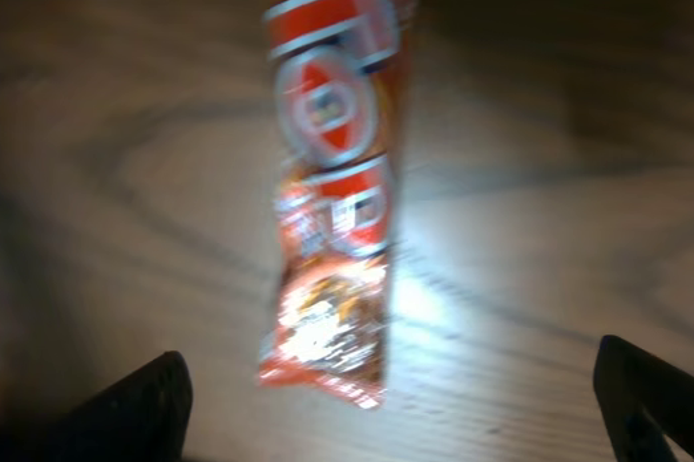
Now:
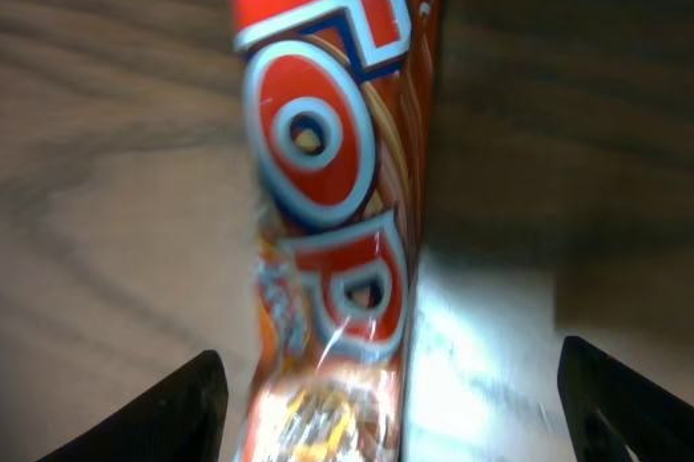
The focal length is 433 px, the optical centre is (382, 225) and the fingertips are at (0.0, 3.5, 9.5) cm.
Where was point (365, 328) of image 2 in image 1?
[366, 235]
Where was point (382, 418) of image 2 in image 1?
[374, 302]
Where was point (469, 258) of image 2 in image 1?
[438, 188]
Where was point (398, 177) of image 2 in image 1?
[391, 132]
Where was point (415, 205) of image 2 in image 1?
[399, 151]
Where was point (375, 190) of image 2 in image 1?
[376, 141]
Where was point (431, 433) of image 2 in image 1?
[407, 319]
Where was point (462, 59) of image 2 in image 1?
[429, 58]
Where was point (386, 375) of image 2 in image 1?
[377, 269]
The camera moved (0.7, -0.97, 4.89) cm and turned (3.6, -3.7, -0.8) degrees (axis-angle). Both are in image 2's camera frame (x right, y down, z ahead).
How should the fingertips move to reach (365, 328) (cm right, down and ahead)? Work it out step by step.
Same point in image 1: (366, 235)
Lens distortion: small
Corrected for the turn = (366, 235) rotated by (-3.6, 3.7, 0.8) degrees = (394, 262)
Disparity in y = 262 - 328 = -66 px
Pixels from centre = 262 - 225 = 37 px
Depth = (focal length * move down - pixels from centre * move ahead) / disparity = (433 * (-0.97) - 37 * 4.89) / (-66) = (-420.01 - 180.93) / (-66) = -600.94 / (-66) = 9.1 cm
Right of the camera = (x - centre x) * depth / focal length = (365 - 382) * 9.1 / 433 = -0.4 cm
Down from the camera = (y - centre y) * depth / focal length = (328 - 225) * 9.1 / 433 = 2.2 cm
From the fingertips = (right, down, depth) - fingertips = (-0.4, 2.2, 9.1) - (0.0, 3.5, 9.5) = (-0.4, -1.3, -0.4) cm
If I closed now, would that point be between the fingertips? maybe
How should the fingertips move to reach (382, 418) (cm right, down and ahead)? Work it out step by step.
Same point in image 1: (374, 302)
Lens distortion: small
Corrected for the turn = (374, 302) rotated by (-3.6, 3.7, 0.8) degrees = (401, 331)
Disparity in y = 331 - 418 = -87 px
Pixels from centre = 331 - 225 = 106 px
Depth = (focal length * move down - pixels from centre * move ahead) / disparity = (433 * (-0.97) - 106 * 4.89) / (-87) = (-420.01 - 518.34) / (-87) = -938.35 / (-87) = 10.8 cm
Right of the camera = (x - centre x) * depth / focal length = (382 - 382) * 10.8 / 433 = 0.0 cm
Down from the camera = (y - centre y) * depth / focal length = (418 - 225) * 10.8 / 433 = 4.8 cm
From the fingertips = (right, down, depth) - fingertips = (0.0, 4.8, 10.8) - (0.0, 3.5, 9.5) = (0.0, 1.3, 1.3) cm
If I closed now, would that point be between the fingertips? no
